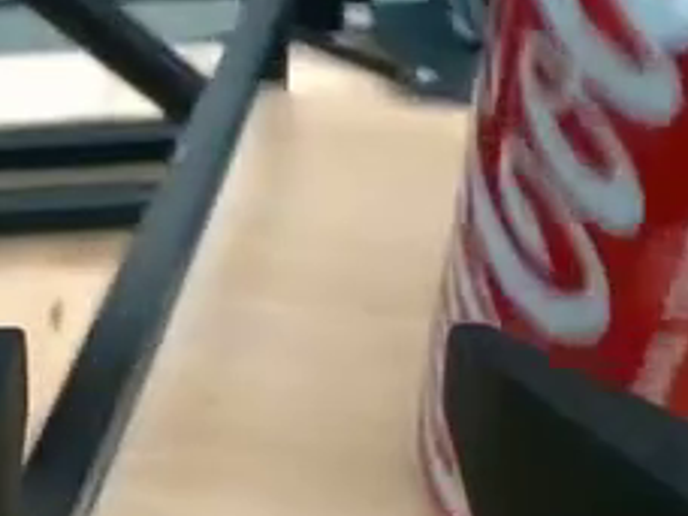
viewer distance to the spot at pixel <315, 460> (centimeters) = 19.4
the spot at pixel <197, 309>-the spot at pixel <650, 502> closer to camera = spot at pixel <650, 502>
depth at the spot at pixel <1, 230> (centimeters) = 45.3
more distant of the spot at pixel <107, 390> / the spot at pixel <309, 82> = spot at pixel <309, 82>
the spot at pixel <89, 372> observed depth (centimeters) = 16.1
